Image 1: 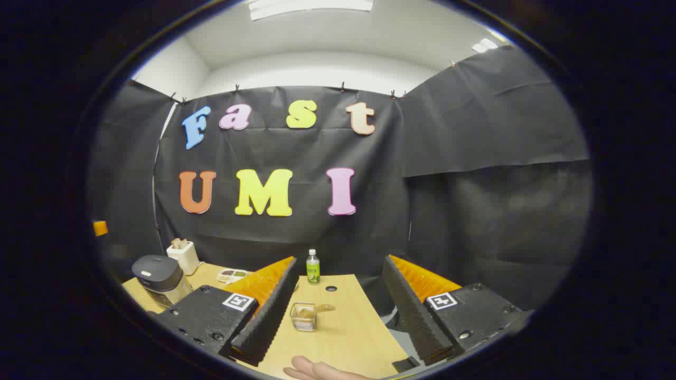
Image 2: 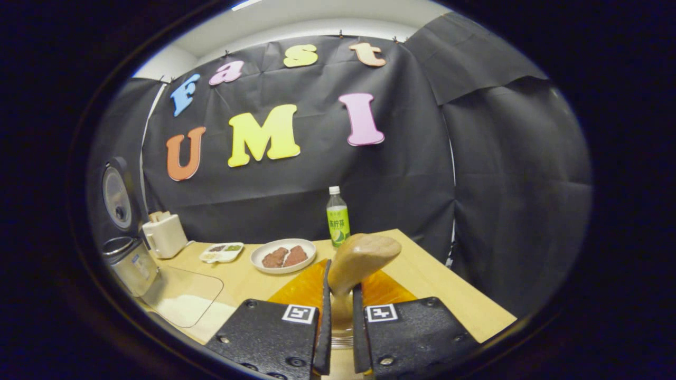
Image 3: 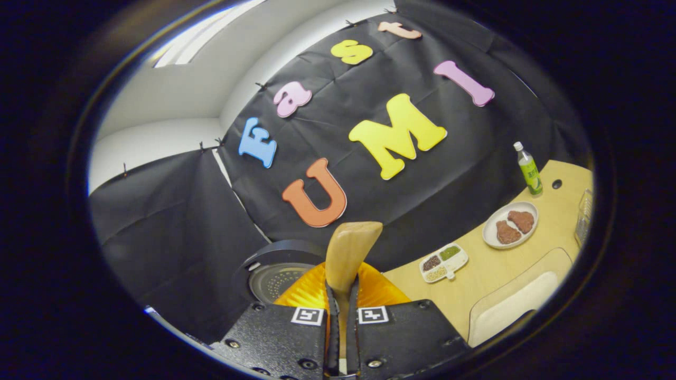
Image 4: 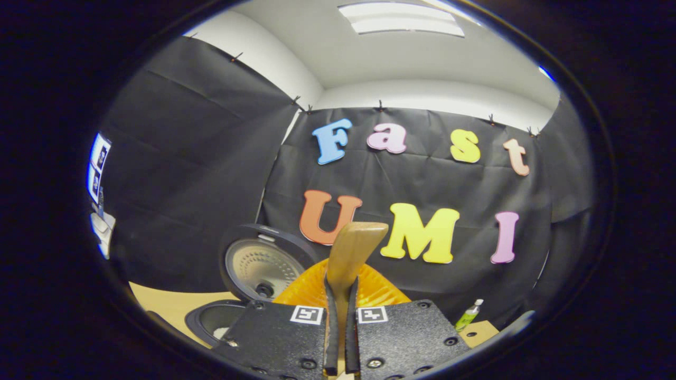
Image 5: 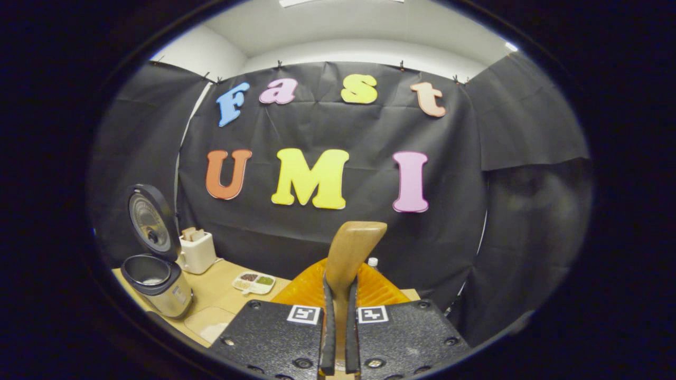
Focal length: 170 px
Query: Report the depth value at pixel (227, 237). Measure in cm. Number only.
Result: 74.5
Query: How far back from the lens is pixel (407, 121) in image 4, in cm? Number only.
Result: 93.4
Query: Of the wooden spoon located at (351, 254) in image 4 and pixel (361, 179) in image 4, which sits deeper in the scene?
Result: pixel (361, 179) in image 4
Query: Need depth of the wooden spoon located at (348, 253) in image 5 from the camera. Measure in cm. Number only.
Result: 9.4
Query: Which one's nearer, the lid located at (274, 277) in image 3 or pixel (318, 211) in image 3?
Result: lid located at (274, 277) in image 3
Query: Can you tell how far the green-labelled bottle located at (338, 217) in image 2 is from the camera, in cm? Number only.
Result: 49.6
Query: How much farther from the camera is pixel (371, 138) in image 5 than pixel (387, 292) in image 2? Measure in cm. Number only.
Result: 70.0
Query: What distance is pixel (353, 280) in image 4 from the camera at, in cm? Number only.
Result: 9.6
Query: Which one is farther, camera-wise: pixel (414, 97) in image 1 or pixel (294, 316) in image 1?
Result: pixel (414, 97) in image 1
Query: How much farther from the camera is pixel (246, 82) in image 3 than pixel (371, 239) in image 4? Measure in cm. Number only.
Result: 137.6
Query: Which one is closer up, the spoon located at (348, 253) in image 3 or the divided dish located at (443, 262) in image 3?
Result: spoon
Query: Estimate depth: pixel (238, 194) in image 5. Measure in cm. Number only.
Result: 76.8
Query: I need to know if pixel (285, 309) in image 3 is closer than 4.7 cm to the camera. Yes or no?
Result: No.
